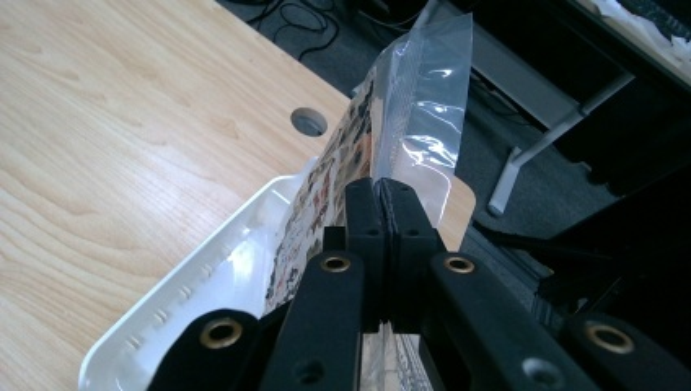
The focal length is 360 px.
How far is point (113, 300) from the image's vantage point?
11.12 inches

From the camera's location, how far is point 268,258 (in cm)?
34.5

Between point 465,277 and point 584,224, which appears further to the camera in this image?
point 584,224

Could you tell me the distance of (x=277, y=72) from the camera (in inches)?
19.10

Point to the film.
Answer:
(427, 136)

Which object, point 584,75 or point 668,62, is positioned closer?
point 668,62

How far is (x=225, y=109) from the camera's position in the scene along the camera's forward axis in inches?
16.52

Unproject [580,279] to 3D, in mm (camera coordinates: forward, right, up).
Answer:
(1117, 750, -268)

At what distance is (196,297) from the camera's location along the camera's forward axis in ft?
0.989

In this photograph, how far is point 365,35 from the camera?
5.657 ft

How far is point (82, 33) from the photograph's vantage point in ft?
1.312

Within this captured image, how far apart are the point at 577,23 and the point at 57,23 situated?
3.368ft

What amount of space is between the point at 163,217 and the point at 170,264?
47 millimetres

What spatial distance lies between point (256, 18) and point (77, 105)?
1.306 m

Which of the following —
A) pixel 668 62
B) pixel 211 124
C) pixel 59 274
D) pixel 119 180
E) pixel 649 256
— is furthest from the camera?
pixel 649 256

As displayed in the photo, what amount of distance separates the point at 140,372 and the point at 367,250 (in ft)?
0.884

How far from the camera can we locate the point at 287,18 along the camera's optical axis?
1.562m

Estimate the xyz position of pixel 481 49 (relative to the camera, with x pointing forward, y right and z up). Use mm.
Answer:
(1446, 561, 597)
